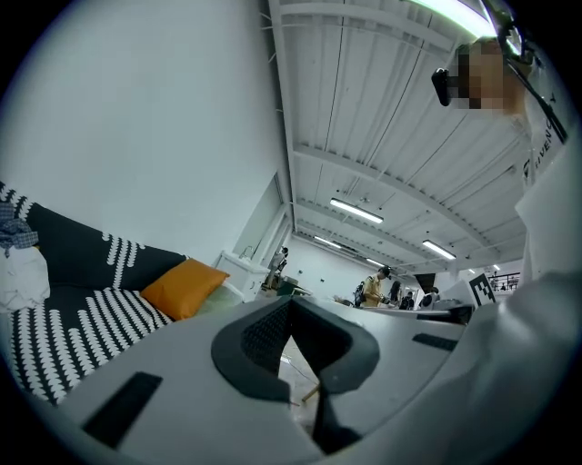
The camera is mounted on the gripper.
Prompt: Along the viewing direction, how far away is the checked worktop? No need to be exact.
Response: No checked worktop in view.

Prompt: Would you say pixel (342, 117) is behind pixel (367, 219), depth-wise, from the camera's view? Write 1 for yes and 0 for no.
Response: 0

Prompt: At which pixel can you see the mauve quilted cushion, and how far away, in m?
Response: Mauve quilted cushion not visible.

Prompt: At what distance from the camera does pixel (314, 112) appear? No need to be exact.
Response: ~1.5 metres.

